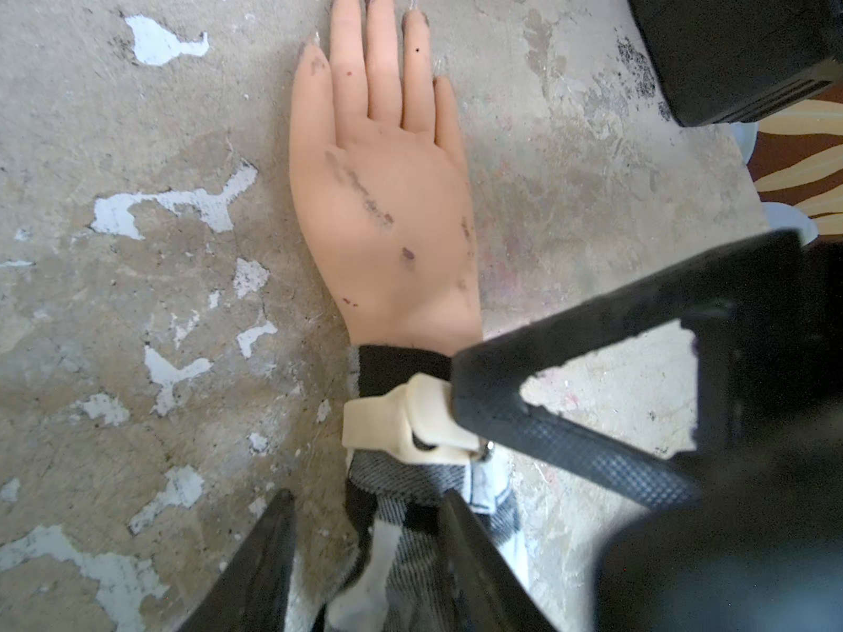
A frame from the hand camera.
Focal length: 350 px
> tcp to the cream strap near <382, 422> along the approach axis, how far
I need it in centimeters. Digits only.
1.8
